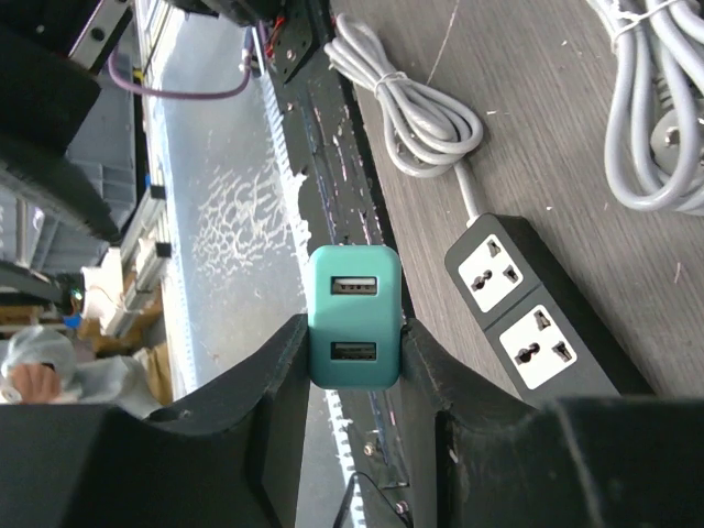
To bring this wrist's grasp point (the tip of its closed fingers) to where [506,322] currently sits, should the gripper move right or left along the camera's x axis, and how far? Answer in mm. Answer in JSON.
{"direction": "right", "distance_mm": 85}

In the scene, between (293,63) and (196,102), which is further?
(196,102)

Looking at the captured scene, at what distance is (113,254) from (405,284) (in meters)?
0.887

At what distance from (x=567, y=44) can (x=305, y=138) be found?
27.8 centimetres

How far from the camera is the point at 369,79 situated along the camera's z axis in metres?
0.358

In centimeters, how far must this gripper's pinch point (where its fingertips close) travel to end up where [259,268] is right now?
42.7

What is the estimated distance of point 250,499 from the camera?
66mm

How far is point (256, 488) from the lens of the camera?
0.229 feet

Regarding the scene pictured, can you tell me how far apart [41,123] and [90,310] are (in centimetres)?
97.1

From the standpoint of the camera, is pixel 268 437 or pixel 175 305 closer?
pixel 268 437

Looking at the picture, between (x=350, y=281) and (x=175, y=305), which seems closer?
(x=350, y=281)

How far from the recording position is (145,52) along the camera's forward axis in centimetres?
103.7

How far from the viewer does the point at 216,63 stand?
70.2 centimetres

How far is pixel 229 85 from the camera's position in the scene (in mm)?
658

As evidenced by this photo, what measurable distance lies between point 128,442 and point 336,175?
0.418 metres

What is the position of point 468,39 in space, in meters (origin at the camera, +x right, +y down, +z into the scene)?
(0.080, -0.155, 0.326)

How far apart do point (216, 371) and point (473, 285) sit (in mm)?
476

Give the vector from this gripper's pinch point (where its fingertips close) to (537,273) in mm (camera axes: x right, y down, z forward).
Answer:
(97, -15, 99)

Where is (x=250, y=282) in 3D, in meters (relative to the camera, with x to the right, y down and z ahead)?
(-0.122, 0.022, 0.579)

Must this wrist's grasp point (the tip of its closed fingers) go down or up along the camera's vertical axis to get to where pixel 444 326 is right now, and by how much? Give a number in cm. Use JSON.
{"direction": "down", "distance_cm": 2.4}

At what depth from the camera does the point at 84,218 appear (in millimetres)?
175

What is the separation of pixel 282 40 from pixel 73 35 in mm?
346

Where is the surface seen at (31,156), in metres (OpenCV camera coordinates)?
(-0.129, -0.043, 0.193)

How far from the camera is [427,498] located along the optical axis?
81 millimetres

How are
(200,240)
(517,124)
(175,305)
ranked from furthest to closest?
(175,305) → (200,240) → (517,124)

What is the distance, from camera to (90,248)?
1.209 metres

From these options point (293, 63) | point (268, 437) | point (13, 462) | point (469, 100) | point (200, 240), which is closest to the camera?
point (13, 462)
